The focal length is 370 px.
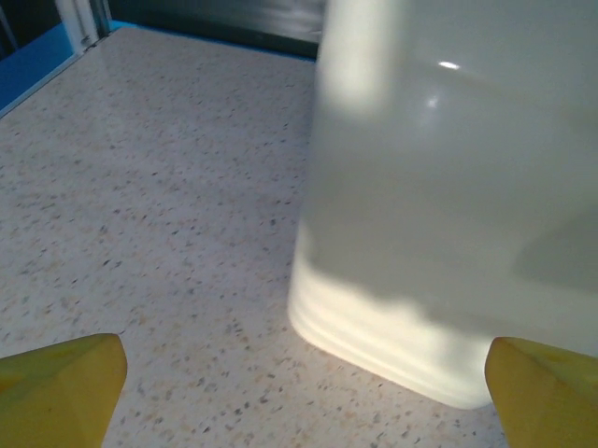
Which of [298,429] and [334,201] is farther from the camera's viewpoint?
[298,429]

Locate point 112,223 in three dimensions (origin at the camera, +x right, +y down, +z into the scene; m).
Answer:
(-0.114, 0.000, 0.221)

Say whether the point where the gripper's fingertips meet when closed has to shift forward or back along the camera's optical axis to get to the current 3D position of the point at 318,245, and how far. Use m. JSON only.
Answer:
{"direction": "forward", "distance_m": 0.042}

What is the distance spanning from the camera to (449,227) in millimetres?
97

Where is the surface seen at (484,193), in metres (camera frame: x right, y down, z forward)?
(0.044, -0.007, 0.086)

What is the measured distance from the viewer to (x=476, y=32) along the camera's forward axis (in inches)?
2.59

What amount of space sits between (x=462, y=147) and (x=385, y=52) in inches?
1.06

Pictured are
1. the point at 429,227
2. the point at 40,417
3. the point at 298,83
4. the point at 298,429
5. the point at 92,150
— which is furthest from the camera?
the point at 298,83

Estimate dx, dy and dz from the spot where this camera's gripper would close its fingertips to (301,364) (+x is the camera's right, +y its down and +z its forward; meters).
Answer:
(0.000, 0.036, 0.088)

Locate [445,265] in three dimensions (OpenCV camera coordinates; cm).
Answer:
(4.4, 1.3, 10.8)

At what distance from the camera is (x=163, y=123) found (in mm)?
295

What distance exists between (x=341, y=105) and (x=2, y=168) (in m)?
0.254

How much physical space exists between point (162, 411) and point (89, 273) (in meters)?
0.086

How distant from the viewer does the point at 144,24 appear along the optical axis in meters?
0.417

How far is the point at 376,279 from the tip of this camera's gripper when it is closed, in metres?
0.045

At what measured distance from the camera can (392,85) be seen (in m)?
0.080

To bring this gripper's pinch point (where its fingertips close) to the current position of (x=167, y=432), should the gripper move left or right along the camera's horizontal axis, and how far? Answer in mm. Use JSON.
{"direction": "left", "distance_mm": 58}

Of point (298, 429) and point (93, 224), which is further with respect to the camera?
point (93, 224)

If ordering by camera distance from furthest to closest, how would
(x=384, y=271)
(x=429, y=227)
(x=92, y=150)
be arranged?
(x=92, y=150) → (x=384, y=271) → (x=429, y=227)

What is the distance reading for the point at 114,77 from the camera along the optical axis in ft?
1.088

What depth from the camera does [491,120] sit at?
0.074 meters

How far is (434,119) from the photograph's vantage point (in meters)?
0.079

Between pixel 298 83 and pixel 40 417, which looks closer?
pixel 40 417

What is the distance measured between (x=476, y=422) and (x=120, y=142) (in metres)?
0.288

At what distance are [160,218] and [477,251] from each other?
18.8 centimetres

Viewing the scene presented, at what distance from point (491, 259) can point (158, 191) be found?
209mm

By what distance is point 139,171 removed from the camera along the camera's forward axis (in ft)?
0.834
